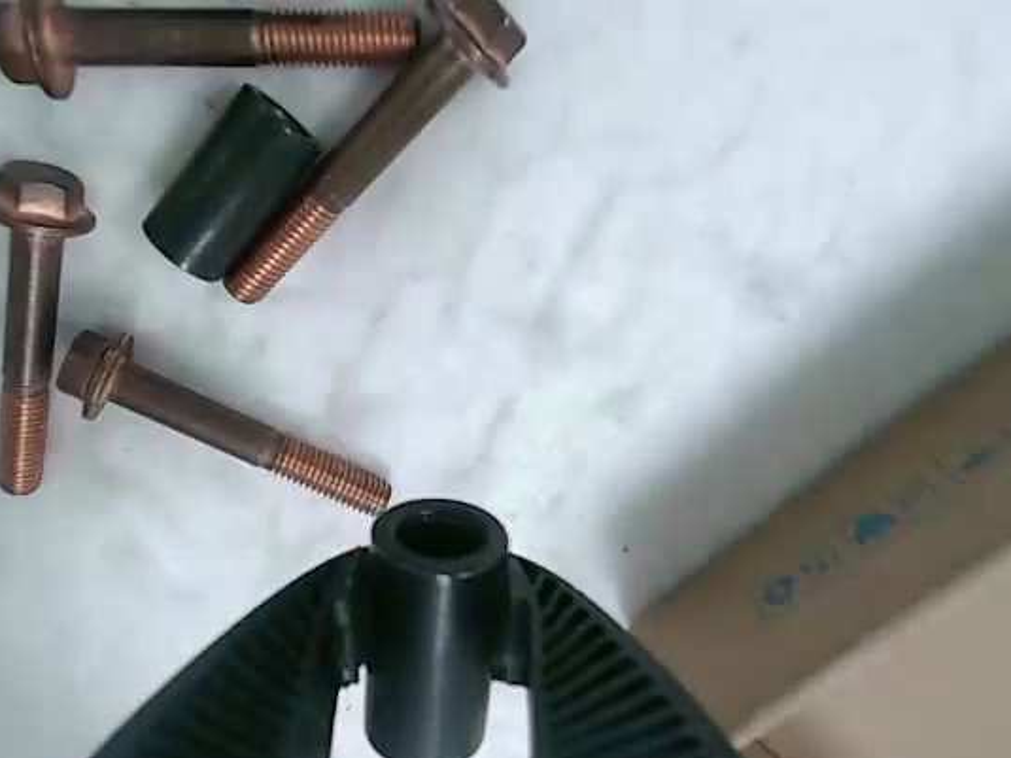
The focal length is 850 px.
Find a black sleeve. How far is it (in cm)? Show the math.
Pixel: (437, 653)
Endpoints: (339, 636), (531, 636)
Apparent span = 531 - 339 = 192 px
Physical span ≈ 2.7 cm
Depth = focal length × physical span / apparent span = 850 × 2.7 / 192 = 12.0 cm
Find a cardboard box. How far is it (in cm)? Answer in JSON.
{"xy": [887, 619], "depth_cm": 15.5}
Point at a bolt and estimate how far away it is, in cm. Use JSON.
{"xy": [380, 142], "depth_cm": 15.2}
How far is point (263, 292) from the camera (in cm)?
16.9
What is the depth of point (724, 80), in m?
0.16
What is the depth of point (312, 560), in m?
0.20
